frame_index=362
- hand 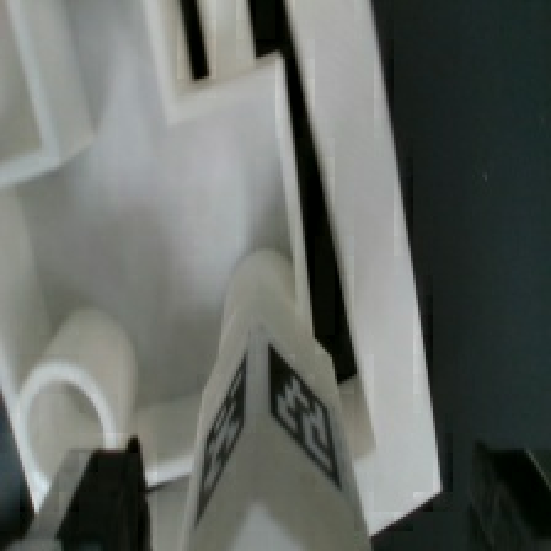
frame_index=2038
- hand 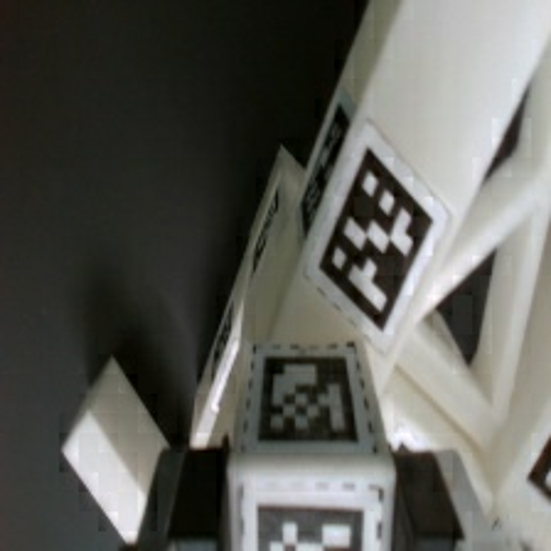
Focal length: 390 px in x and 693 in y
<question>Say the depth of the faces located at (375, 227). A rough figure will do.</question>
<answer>around 9 cm</answer>
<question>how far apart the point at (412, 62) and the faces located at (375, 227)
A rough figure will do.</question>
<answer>around 2 cm</answer>
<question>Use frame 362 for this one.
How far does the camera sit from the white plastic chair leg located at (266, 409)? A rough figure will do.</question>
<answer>around 8 cm</answer>
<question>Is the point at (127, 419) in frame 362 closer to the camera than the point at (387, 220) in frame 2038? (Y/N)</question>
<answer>N</answer>
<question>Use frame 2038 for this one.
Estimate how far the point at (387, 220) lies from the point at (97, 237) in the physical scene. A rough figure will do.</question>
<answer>around 16 cm</answer>
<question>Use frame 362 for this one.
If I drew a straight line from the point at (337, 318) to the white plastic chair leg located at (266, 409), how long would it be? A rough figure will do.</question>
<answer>around 8 cm</answer>
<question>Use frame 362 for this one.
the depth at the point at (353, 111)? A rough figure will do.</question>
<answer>around 11 cm</answer>
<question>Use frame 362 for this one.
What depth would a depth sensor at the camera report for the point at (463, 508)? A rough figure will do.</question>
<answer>around 18 cm</answer>
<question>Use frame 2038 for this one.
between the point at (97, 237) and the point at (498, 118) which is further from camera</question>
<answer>the point at (97, 237)</answer>
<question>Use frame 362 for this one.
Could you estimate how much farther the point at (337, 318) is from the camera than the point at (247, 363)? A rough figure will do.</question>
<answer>around 6 cm</answer>
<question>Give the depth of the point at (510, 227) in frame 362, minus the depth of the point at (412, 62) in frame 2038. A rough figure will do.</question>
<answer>7 cm</answer>
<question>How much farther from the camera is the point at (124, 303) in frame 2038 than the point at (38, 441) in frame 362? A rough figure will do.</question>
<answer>7 cm</answer>
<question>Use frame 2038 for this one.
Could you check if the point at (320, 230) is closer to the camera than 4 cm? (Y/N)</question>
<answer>N</answer>
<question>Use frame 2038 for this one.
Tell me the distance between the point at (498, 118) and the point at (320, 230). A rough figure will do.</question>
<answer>around 4 cm</answer>
